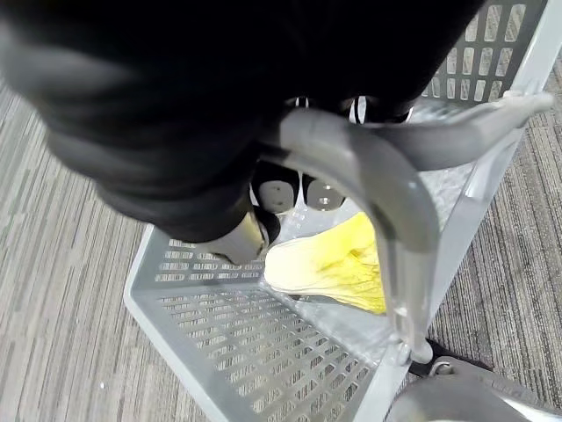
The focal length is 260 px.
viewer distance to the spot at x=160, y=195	6.5 cm
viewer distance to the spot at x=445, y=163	7.4 cm
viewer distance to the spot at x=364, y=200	6.3 cm
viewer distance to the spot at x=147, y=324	25.8 cm
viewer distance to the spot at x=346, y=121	6.1 cm
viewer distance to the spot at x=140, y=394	63.9 cm
